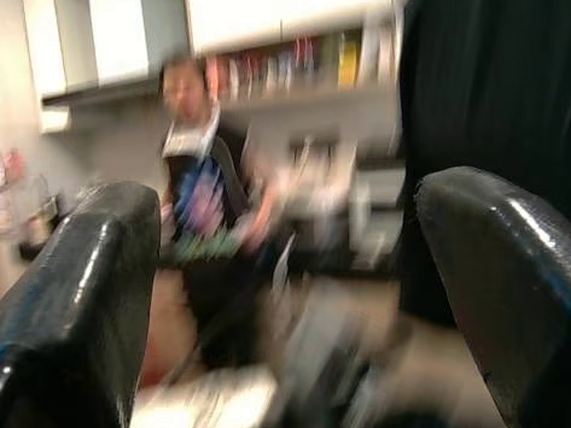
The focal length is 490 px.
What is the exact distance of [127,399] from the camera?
0.070 meters

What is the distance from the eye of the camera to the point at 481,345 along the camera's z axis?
83 mm

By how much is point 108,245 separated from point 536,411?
0.216ft

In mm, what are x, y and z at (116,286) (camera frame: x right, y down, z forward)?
(-23, 10, 66)

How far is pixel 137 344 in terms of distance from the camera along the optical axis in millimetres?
76

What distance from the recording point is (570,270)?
0.208ft

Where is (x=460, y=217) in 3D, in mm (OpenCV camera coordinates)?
(30, 1, 84)

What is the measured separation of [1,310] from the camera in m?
0.060

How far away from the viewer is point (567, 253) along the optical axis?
0.214ft

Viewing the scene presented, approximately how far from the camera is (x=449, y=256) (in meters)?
0.091

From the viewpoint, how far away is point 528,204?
7.4 cm

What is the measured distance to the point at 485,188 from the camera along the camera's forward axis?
3.18 inches

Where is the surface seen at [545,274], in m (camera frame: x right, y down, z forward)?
(0.034, 0.008, 0.065)
